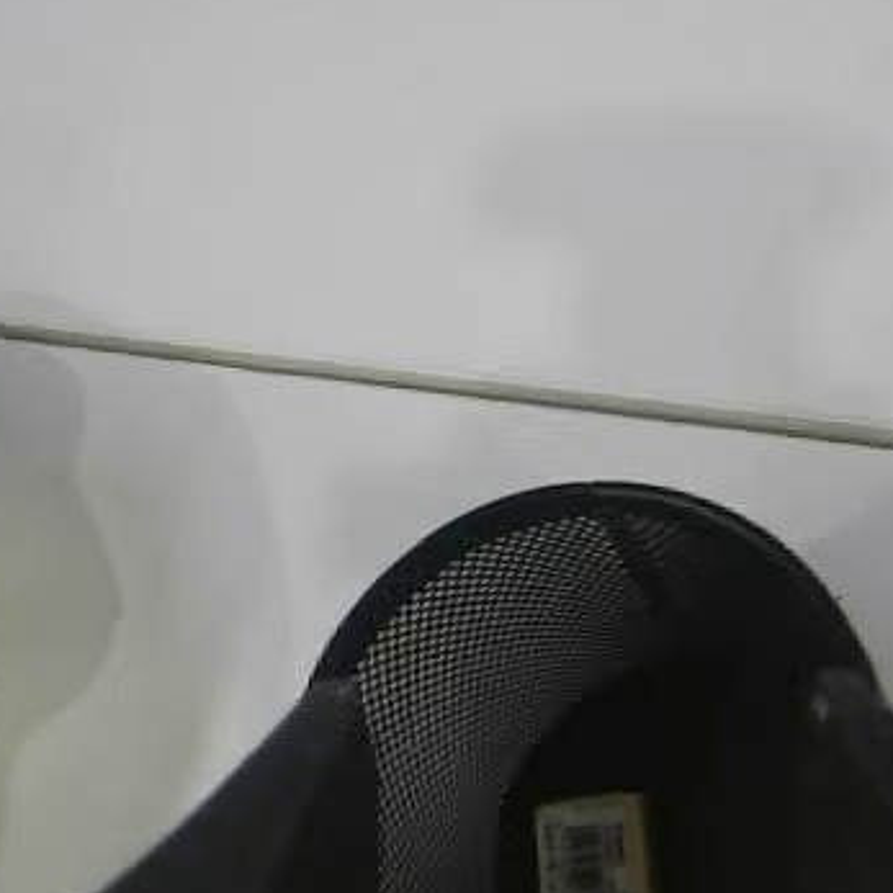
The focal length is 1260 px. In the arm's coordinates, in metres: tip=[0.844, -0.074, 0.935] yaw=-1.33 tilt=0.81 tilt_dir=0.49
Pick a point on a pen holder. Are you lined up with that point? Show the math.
Pen holder: at (531, 624)
Spot straight below the gripper: (749, 815)
Error right in the image ≈ -0.031 m
Error up in the image ≈ 0.030 m
Image right, in the arm's axes = (cos(yaw), sin(yaw)) = (cos(-1.33), sin(-1.33)) = (0.238, -0.971)
Image up, in the arm's axes = (-sin(yaw), cos(yaw)) = (0.971, 0.238)
Move = error right * image right + error up * image up = -0.031 * (0.238, -0.971) + 0.030 * (0.971, 0.238) = (0.022, 0.037) m
New position = tip + move = (0.844, -0.074) + (0.022, 0.037) = (0.866, -0.037) m
Length of the move = sqrt(0.022^2 + 0.037^2) = 0.043 m
Lined up (within 0.02 m)? 0.043 >= 0.02, so no
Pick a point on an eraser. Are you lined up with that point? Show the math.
Eraser: at (598, 881)
Spot straight below the gripper: (749, 815)
Error right in the image ≈ -0.030 m
Error up in the image ≈ -0.011 m
Image right, in the arm's axes = (cos(yaw), sin(yaw)) = (cos(-1.33), sin(-1.33)) = (0.238, -0.971)
Image up, in the arm's axes = (-sin(yaw), cos(yaw)) = (0.971, 0.238)
Move = error right * image right + error up * image up = -0.030 * (0.238, -0.971) + (-0.011) * (0.971, 0.238) = (-0.018, 0.027) m
New position = tip + move = (0.844, -0.074) + (-0.018, 0.027) = (0.826, -0.047) m
Length of the move = sqrt((-0.018)^2 + 0.027^2) = 0.032 m
Lined up (within 0.02 m)? 0.032 >= 0.02, so no
